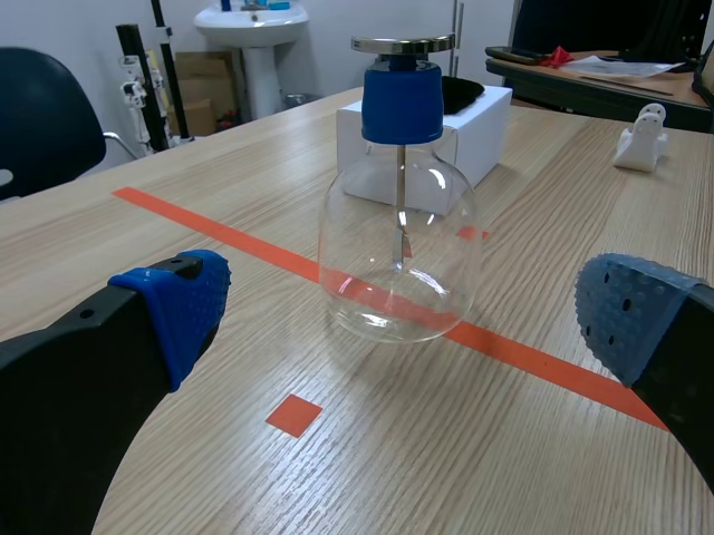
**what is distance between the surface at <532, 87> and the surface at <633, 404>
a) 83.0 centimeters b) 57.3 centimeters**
a) 83.0 centimeters

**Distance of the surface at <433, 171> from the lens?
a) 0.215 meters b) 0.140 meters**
a) 0.215 meters

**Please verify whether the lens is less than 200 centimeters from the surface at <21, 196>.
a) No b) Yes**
b) Yes

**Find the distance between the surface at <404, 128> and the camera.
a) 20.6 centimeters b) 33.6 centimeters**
a) 20.6 centimeters

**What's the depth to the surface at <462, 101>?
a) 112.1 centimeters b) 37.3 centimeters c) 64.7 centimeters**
b) 37.3 centimeters

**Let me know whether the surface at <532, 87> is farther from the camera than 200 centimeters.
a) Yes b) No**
b) No

